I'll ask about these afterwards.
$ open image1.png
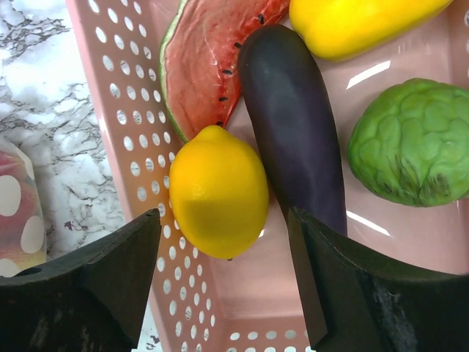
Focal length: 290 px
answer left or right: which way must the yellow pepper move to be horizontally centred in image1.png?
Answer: left
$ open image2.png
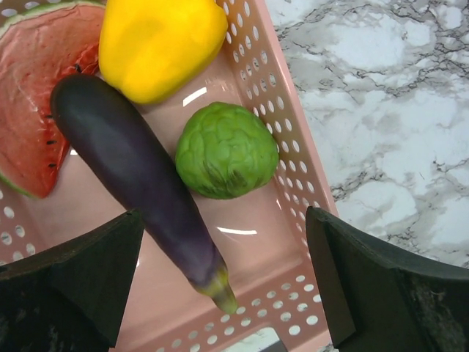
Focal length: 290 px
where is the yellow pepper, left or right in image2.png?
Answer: left
